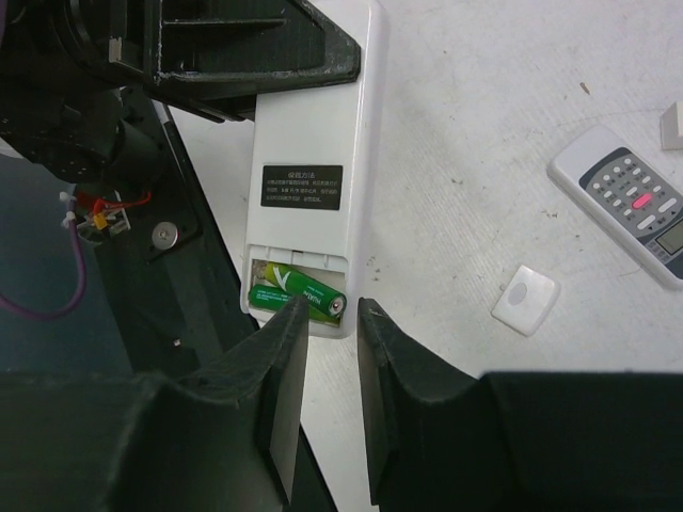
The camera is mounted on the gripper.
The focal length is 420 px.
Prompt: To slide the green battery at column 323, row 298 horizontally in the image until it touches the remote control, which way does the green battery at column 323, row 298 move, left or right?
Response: right

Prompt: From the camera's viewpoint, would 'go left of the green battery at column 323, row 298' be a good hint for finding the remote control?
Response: no

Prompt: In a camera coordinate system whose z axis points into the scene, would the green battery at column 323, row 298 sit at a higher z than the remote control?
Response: no

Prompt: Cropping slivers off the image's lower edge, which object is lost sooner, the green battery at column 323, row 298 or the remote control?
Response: the green battery

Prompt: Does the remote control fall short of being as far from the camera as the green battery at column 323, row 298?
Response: no

